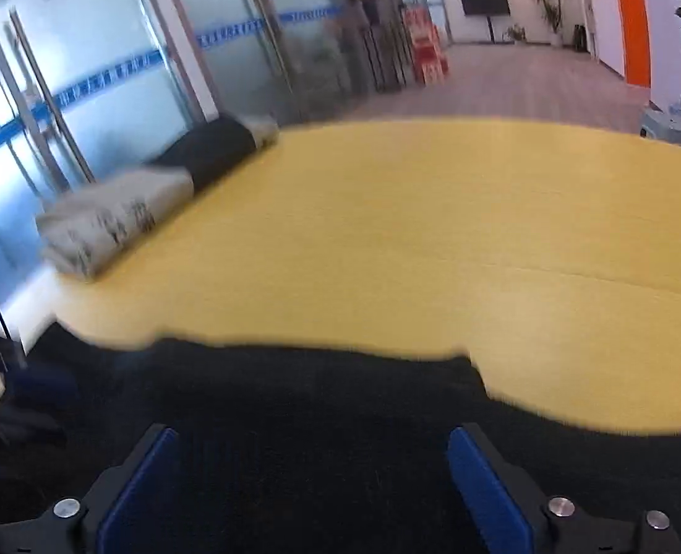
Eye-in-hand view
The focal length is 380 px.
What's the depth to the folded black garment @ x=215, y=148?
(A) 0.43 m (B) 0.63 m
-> (B) 0.63 m
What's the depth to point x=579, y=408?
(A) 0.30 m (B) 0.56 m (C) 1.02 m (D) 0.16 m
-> (D) 0.16 m
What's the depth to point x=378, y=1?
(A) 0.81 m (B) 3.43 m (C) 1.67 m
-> (B) 3.43 m
